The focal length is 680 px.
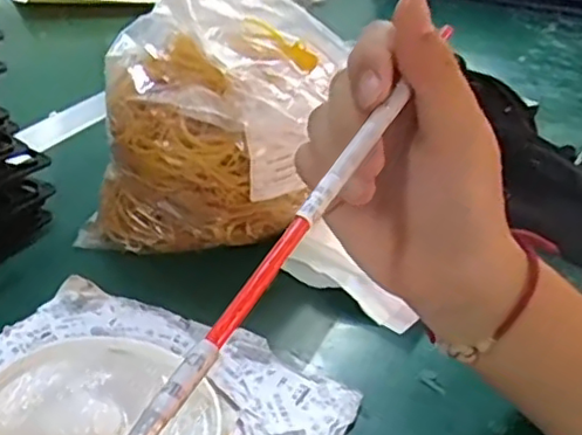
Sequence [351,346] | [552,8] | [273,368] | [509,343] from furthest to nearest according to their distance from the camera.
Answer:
[552,8]
[351,346]
[273,368]
[509,343]

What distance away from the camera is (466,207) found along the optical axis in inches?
10.61

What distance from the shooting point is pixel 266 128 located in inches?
16.87

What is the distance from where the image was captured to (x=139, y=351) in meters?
0.36

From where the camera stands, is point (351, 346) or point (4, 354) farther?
point (351, 346)

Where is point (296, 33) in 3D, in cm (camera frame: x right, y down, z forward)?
(0.2, -12.9, 52.4)

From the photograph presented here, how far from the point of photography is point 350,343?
1.367 ft

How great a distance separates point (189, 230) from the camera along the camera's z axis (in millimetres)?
466

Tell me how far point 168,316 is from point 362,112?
207 mm

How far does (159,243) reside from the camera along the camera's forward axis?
471 millimetres

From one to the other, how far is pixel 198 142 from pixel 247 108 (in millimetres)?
40

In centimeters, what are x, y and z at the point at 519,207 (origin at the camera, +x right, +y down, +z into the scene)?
(17.8, -0.4, 57.0)

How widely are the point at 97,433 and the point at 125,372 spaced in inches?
1.91

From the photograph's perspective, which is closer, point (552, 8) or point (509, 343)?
point (509, 343)

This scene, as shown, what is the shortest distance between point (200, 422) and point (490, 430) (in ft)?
0.52

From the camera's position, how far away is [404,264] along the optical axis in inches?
11.46

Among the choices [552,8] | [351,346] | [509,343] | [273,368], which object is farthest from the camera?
[552,8]

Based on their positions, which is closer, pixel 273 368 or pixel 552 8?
pixel 273 368

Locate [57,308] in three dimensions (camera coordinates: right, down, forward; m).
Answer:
(-0.141, 0.054, 0.399)

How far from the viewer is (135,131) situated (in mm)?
443

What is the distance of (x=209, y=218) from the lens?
459mm

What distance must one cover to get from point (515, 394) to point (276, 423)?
12.1 centimetres

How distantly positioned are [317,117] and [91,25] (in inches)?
29.75
